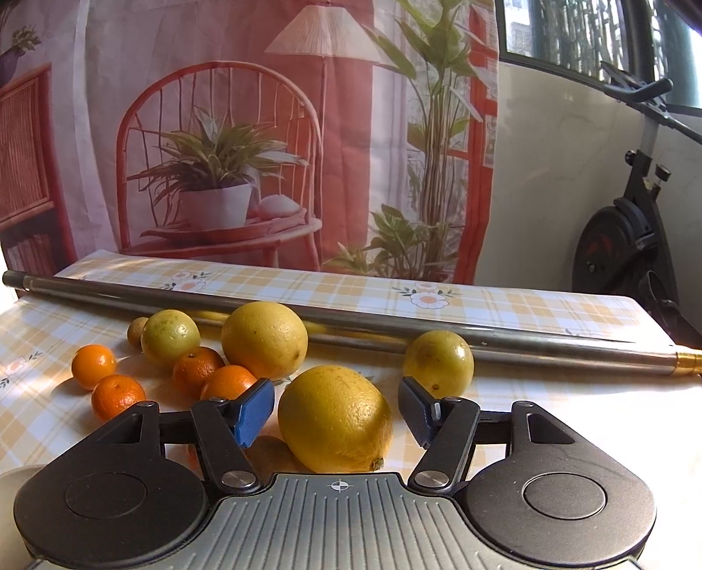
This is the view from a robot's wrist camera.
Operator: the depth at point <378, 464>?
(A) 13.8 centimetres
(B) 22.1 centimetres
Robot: A
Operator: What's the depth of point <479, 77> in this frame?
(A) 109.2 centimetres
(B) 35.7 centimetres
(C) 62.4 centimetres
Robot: C
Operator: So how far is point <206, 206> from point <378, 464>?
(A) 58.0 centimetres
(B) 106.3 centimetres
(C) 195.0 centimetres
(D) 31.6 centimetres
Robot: A
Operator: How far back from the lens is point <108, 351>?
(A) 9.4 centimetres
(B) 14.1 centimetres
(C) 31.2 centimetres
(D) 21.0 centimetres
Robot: D
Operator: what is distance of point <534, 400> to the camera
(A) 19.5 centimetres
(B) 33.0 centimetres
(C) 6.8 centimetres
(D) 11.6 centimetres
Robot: A
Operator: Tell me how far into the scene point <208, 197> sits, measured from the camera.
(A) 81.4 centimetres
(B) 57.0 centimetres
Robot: B
